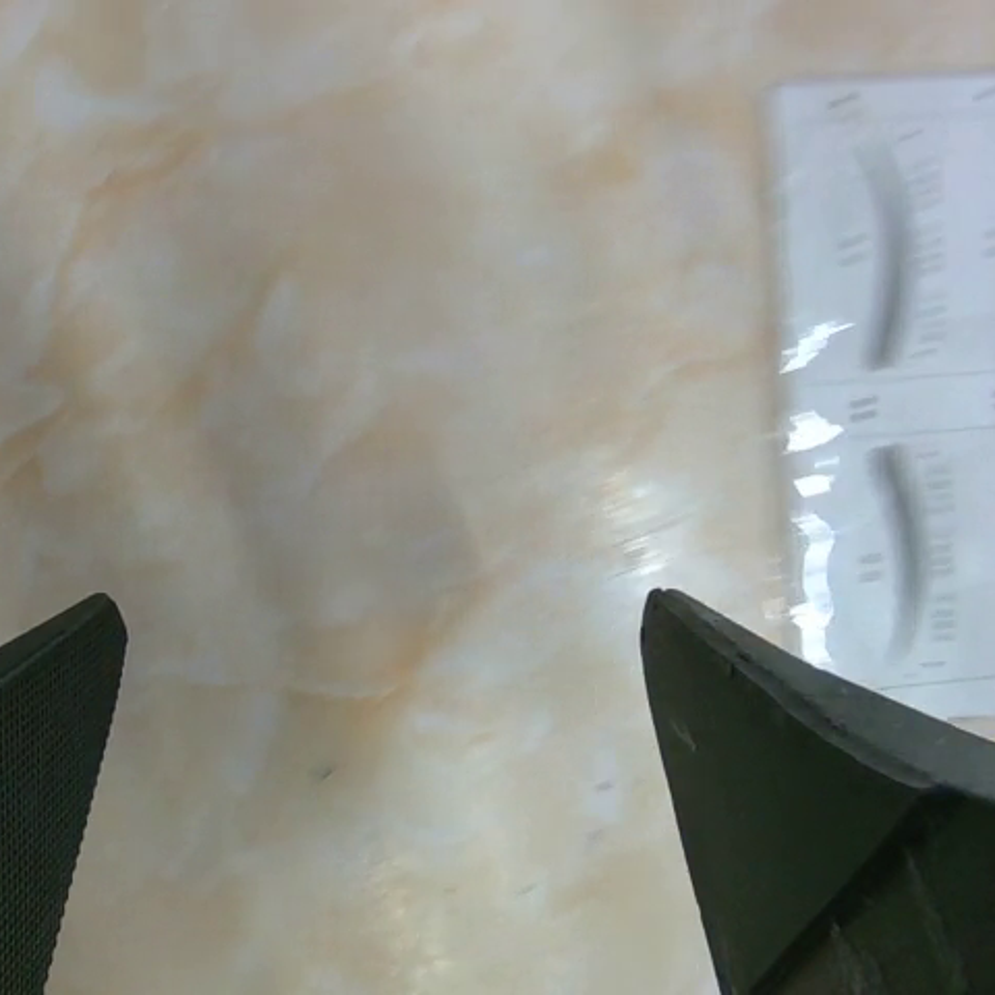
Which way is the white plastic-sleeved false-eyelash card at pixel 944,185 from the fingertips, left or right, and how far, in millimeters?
right 132 millimeters
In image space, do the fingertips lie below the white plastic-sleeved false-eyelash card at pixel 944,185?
yes
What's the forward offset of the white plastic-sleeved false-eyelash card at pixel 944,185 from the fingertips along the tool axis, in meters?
about 0.109 meters
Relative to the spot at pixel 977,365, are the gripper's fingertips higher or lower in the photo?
lower
